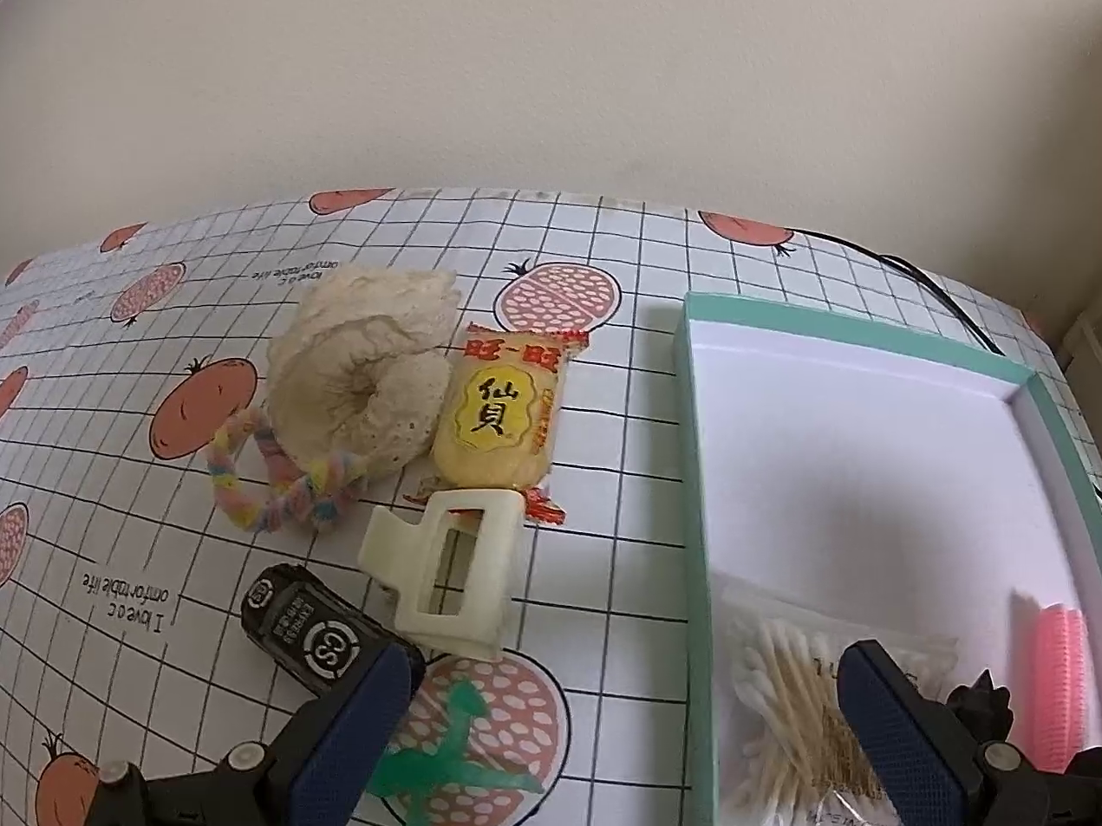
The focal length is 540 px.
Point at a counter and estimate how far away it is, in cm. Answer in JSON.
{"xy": [609, 276], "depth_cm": 27.8}
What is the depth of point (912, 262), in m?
0.37
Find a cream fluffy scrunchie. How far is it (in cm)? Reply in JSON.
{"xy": [363, 368], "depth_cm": 20.1}
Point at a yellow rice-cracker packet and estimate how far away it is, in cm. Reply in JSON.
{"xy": [502, 420], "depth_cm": 18.5}
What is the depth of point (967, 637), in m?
0.18
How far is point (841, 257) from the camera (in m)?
0.32
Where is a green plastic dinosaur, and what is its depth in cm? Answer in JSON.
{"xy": [441, 767], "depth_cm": 14.0}
